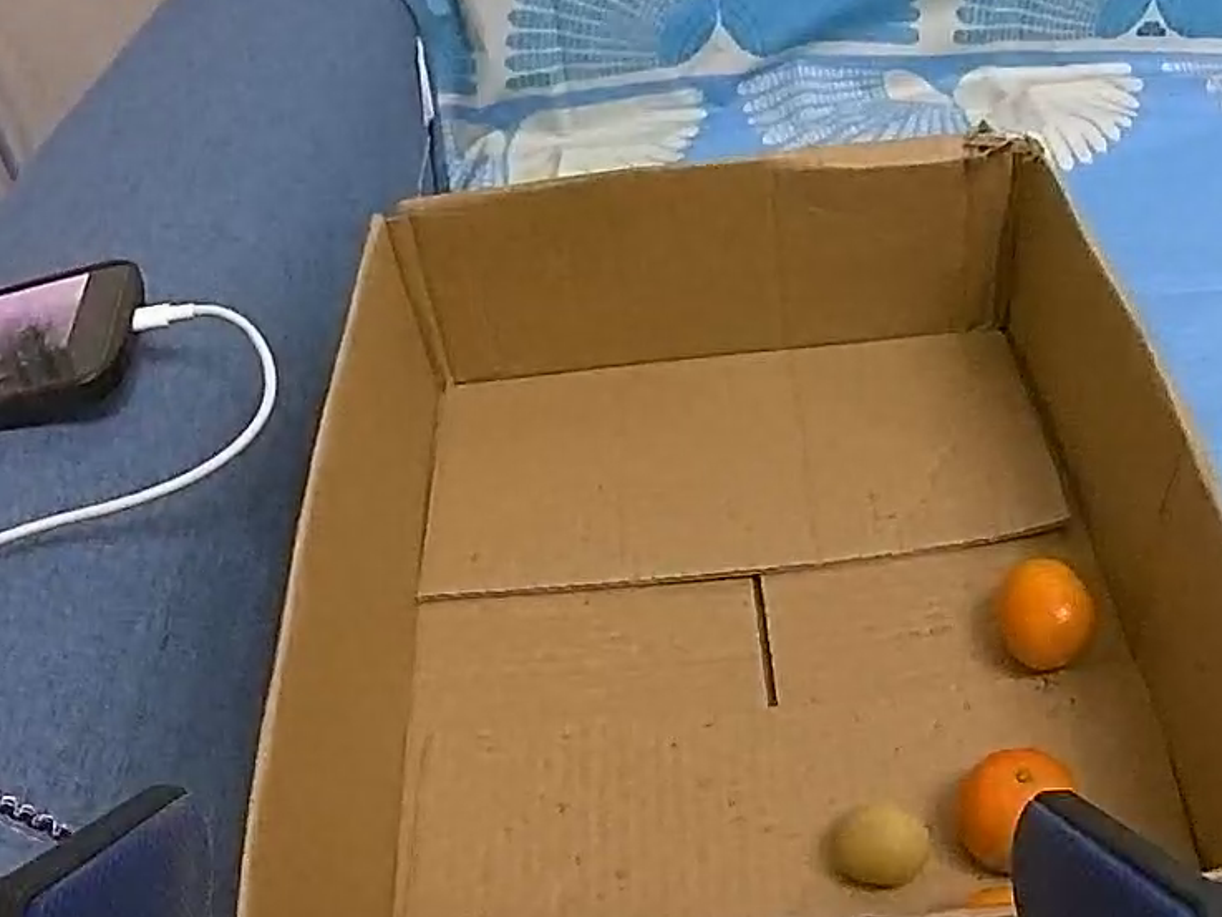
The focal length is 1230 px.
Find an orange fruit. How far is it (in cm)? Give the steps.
Location: (989, 798)
Edges: (965, 849), (1042, 751)
Apparent span = √((1042 - 965)² + (849 - 751)²) = 125 px
Real span ≈ 3.9 cm
Distance from the camera = focal length × real span / apparent span = 1230 × 3.9 / 125 = 38.4 cm
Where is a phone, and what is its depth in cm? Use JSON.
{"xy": [40, 349], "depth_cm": 40.8}
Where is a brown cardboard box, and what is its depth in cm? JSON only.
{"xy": [685, 468], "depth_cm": 52.8}
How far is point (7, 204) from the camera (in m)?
0.53
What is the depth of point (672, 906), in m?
0.39
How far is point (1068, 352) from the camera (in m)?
0.47
